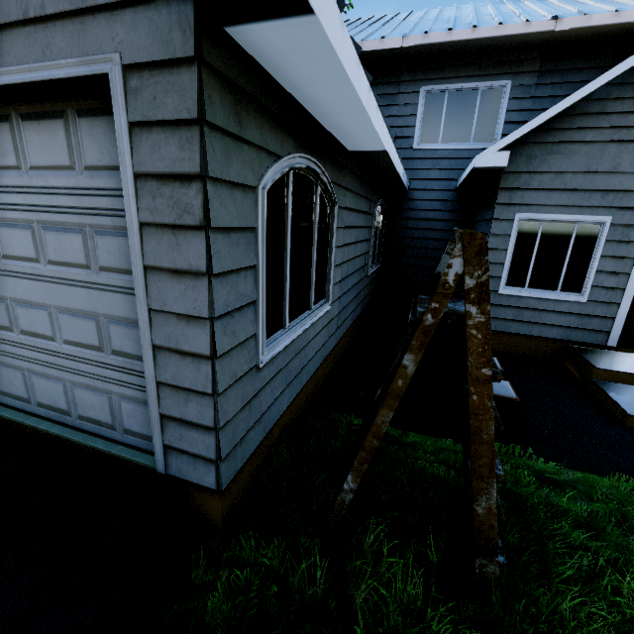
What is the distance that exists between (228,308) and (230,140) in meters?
0.95

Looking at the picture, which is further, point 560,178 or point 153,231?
point 560,178

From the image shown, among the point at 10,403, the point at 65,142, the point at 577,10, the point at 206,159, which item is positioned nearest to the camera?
the point at 206,159

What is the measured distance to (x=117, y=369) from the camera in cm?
237

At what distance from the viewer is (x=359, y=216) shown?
5301 mm

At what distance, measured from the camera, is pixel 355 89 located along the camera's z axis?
2.23m

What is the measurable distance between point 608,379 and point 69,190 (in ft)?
22.4

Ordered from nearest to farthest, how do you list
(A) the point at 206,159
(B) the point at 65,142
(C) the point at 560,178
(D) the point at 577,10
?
(A) the point at 206,159, (B) the point at 65,142, (C) the point at 560,178, (D) the point at 577,10

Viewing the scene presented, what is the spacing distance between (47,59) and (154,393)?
1969 millimetres

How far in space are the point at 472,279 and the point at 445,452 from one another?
243 centimetres

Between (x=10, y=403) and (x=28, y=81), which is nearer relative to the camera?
(x=28, y=81)

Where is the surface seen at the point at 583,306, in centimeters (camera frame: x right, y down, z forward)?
(459, -18, 545)

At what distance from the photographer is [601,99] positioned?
4723 mm

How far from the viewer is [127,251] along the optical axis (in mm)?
2045

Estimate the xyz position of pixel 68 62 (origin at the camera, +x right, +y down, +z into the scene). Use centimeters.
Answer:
(-130, -133, 166)

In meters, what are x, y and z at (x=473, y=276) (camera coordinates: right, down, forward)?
(0.81, -0.21, 1.64)

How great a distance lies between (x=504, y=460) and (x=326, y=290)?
2669 mm

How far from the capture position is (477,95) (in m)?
7.59

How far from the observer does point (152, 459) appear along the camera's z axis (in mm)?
2428

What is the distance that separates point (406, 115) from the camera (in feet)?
26.6

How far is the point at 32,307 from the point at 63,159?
1.22m

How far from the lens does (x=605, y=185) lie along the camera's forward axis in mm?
4938

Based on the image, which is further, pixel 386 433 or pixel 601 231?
pixel 601 231
